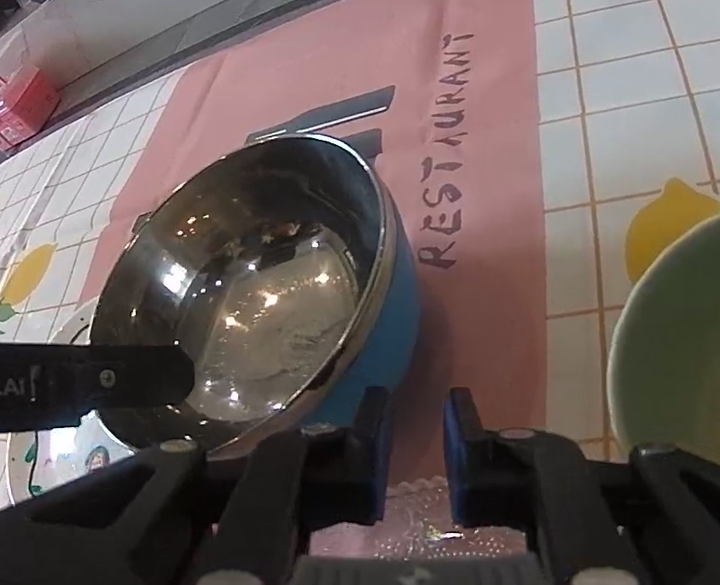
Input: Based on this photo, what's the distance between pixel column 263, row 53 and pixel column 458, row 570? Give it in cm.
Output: 44.5 cm
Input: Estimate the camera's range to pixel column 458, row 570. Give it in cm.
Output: 6.0 cm
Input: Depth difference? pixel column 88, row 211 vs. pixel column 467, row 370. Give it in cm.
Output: 21.4 cm
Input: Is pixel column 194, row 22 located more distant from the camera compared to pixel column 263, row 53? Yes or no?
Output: Yes
